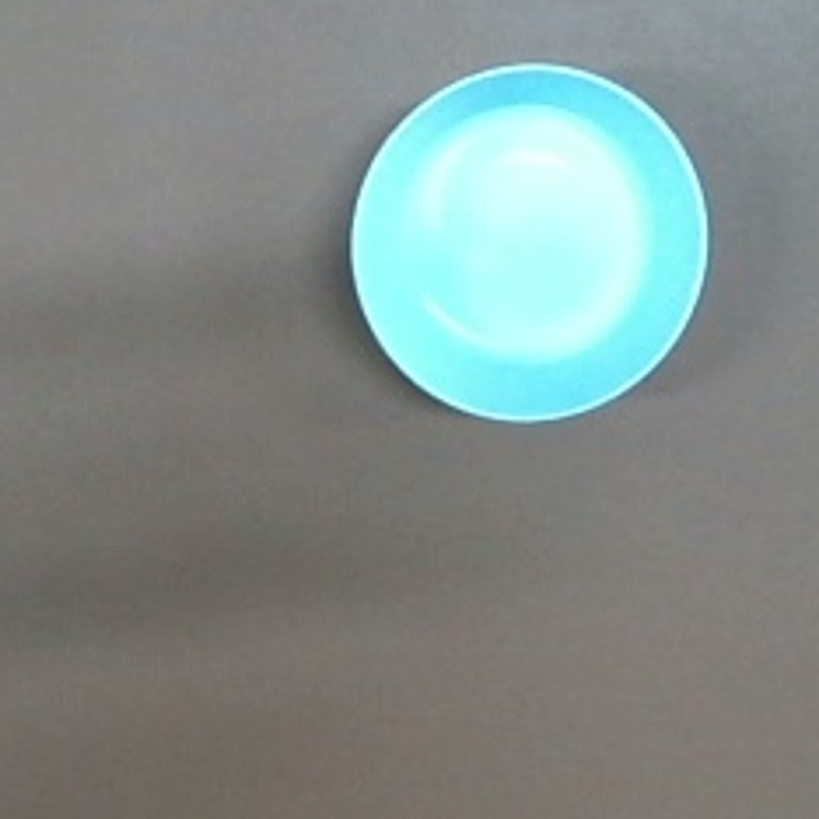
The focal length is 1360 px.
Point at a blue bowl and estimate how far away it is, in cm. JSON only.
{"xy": [533, 211], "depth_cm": 49.5}
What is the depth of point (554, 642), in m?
0.549
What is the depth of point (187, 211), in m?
0.511
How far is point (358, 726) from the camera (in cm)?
56.6
